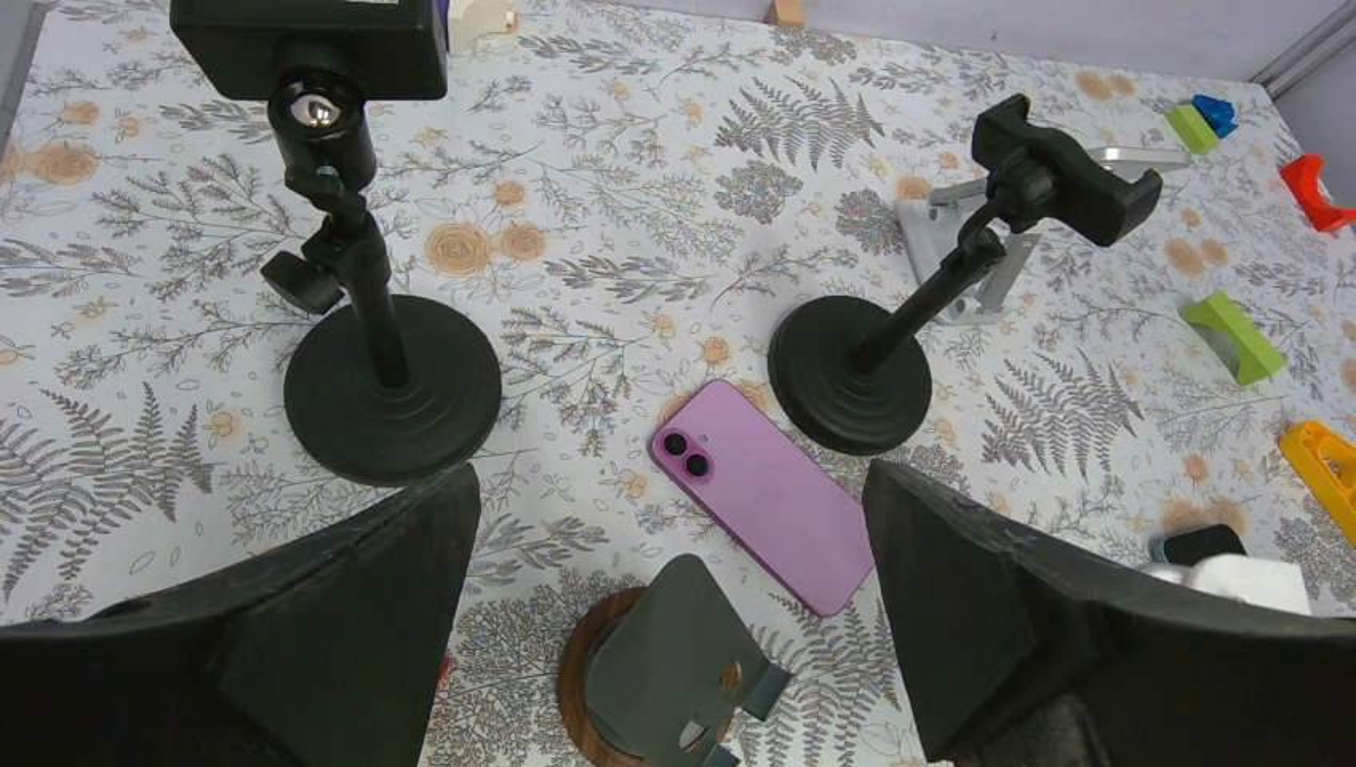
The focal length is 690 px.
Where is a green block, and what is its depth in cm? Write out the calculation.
Position in the image: (1217, 312)
Opposite edges: (1201, 300), (1266, 376)
Span in the image = sqrt((1266 - 1201)**2 + (376 - 300)**2) = 100 px
Physical span ~ 7.5 cm
Distance = focal length * physical span / span in the image = 690 * 7.5 / 100 = 51.8 cm
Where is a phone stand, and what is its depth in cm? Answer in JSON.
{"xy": [666, 663], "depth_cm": 26.5}
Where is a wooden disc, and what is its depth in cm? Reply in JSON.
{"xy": [581, 734], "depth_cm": 33.3}
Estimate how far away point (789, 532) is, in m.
0.401
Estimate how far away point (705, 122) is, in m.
0.529
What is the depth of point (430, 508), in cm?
12.1
